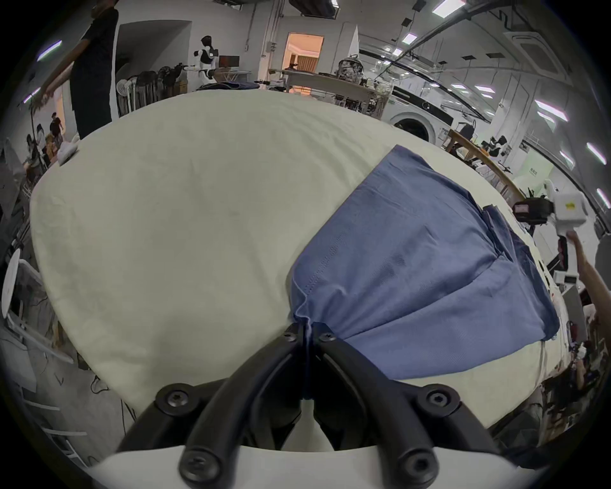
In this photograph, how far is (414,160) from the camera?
335 millimetres

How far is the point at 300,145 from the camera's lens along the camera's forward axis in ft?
0.80

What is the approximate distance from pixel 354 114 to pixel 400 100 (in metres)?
0.82

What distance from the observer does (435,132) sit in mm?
1069

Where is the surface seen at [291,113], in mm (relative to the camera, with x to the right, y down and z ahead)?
(-35, -339, 387)

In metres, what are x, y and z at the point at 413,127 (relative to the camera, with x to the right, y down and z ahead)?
(0.900, -0.980, 1.134)

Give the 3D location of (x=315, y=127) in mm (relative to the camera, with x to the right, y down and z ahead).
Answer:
(21, -246, 328)

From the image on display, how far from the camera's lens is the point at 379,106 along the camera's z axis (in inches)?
45.54

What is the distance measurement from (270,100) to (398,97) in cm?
115.9

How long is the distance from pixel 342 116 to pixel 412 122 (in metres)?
1.11

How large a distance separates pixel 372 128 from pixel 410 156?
24.9cm

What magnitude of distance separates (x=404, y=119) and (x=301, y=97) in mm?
952

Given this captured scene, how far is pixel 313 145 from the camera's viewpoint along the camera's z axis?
10.10 inches

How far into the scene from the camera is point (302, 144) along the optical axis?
251 millimetres

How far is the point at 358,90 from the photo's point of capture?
108.4cm

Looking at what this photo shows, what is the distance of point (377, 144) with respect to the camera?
364 mm

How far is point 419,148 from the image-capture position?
51.0 centimetres
